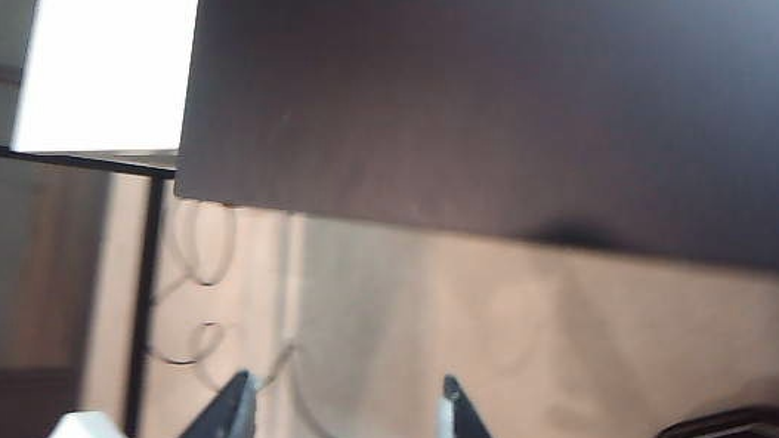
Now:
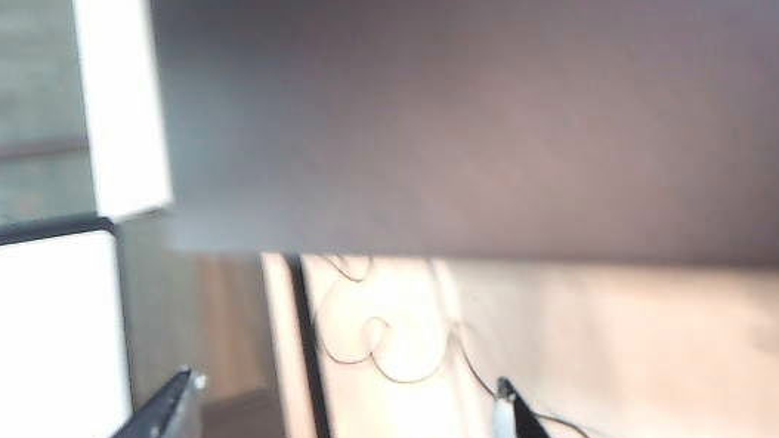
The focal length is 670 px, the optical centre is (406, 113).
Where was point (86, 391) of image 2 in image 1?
out of view
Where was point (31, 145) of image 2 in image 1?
out of view
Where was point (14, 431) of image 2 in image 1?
out of view
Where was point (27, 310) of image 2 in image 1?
out of view
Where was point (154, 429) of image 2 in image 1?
on the gripper
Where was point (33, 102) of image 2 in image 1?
out of view
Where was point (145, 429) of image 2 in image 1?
on the gripper
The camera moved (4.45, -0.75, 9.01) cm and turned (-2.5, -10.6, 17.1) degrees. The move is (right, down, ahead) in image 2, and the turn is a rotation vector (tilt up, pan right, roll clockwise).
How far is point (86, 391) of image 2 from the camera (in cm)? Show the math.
Same point in image 1: out of view, so can't triangulate
Estimated depth ≈ 91.3 cm
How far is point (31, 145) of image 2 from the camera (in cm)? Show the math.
Same point in image 1: out of view, so can't triangulate
Estimated depth ≈ 213.5 cm
